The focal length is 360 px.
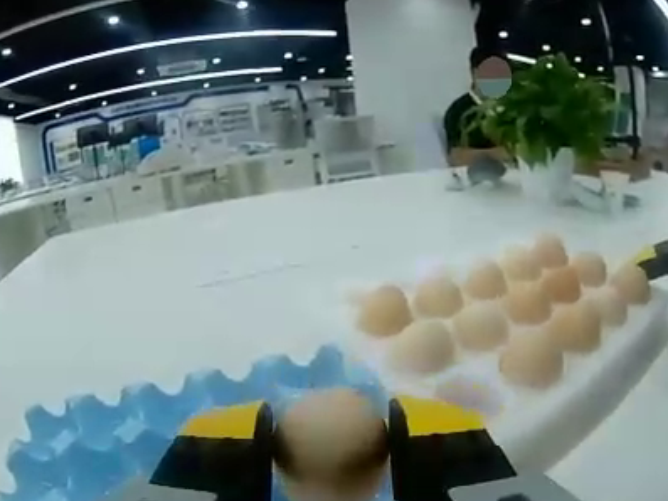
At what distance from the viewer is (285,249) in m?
0.55

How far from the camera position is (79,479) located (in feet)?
0.41

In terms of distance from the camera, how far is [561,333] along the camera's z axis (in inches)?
8.05

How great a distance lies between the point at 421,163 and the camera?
3.23 metres

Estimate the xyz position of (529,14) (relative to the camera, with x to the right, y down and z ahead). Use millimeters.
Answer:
(2590, -3038, 3383)

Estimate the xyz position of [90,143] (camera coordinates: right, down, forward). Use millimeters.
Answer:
(-3791, -1633, 4430)

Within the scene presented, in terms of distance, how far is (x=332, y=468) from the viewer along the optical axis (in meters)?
0.09

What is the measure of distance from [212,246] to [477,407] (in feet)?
1.73

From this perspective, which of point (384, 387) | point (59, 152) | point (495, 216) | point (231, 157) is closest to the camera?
point (384, 387)

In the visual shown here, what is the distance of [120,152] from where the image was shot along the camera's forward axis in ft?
15.09

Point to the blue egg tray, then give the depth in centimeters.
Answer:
(88, 458), 13.7 centimeters

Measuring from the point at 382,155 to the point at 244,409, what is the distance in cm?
314.0

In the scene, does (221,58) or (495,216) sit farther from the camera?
(221,58)

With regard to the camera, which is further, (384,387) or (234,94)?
(234,94)

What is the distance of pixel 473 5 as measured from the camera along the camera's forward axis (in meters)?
3.04

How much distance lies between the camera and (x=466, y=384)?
0.627 feet

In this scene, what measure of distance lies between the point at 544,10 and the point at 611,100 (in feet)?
14.30

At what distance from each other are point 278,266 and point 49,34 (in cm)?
485.5
